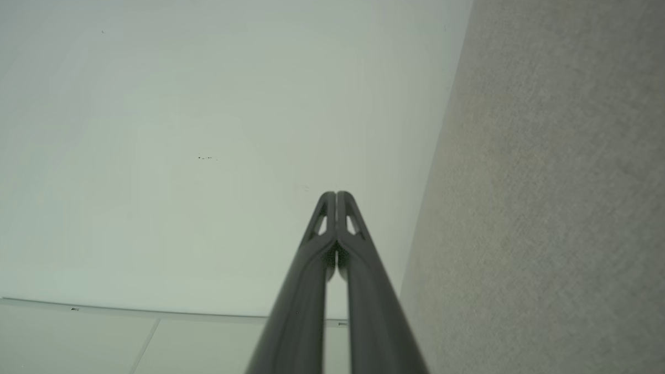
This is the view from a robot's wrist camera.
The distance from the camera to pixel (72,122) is 59.1 cm.
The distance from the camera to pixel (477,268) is 25.6 cm.
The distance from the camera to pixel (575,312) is 15.1 cm.
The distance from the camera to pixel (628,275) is 12.3 cm.
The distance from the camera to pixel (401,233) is 76.8 cm.
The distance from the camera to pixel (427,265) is 40.7 cm.
